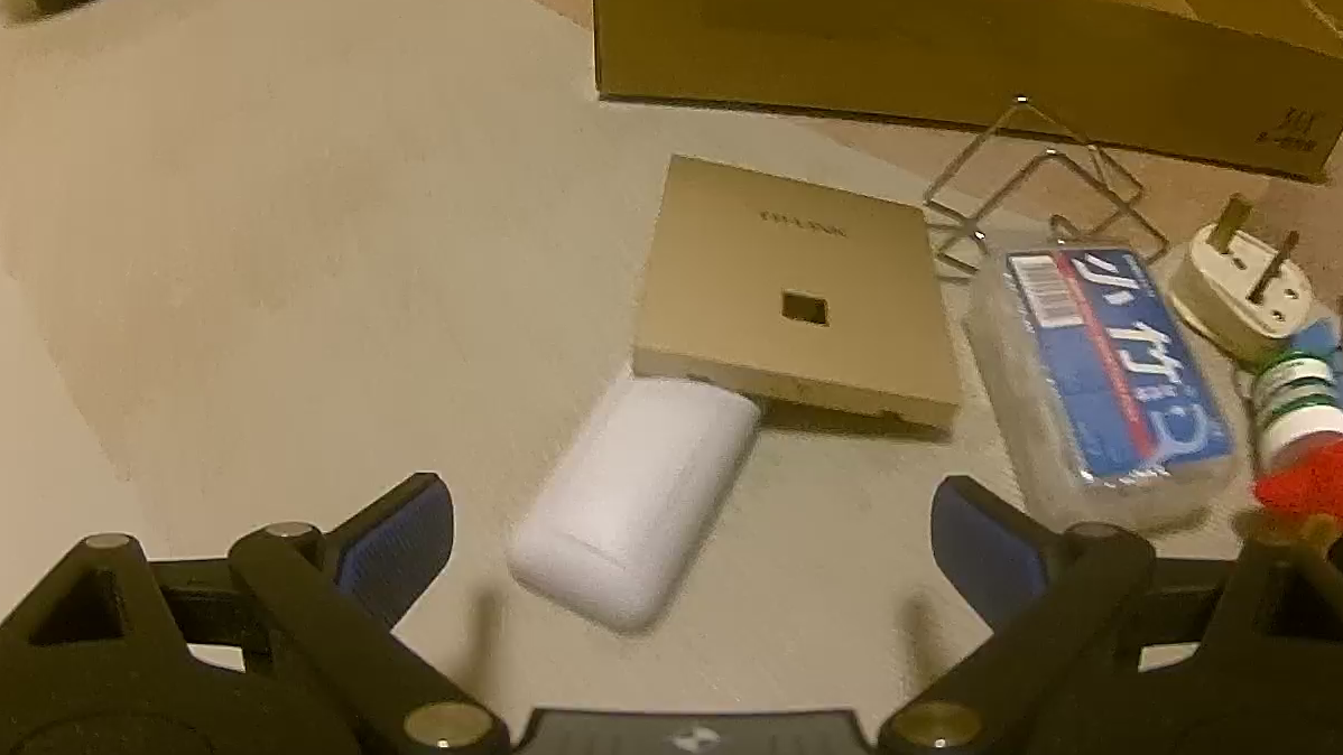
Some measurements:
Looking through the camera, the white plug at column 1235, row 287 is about 23.9 centimetres away.
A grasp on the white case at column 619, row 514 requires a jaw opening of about 3.8 centimetres.
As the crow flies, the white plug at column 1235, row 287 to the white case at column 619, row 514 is 21.3 centimetres.
